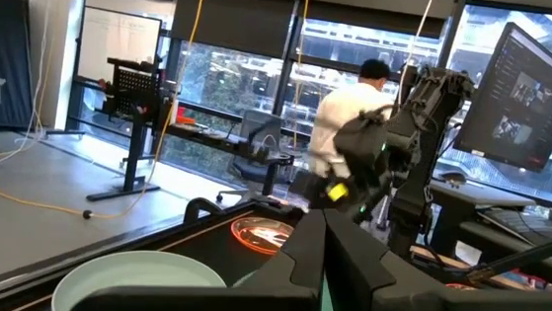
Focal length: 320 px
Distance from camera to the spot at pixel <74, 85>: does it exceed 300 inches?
Nope.
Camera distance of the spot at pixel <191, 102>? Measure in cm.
Around 383.9 centimeters.
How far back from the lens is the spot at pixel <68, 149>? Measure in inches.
Around 157.1 inches.
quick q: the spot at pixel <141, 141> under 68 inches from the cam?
Nope.
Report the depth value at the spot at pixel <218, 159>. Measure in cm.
Around 364.6 centimeters.
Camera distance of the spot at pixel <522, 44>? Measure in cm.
Around 90.8 centimeters.
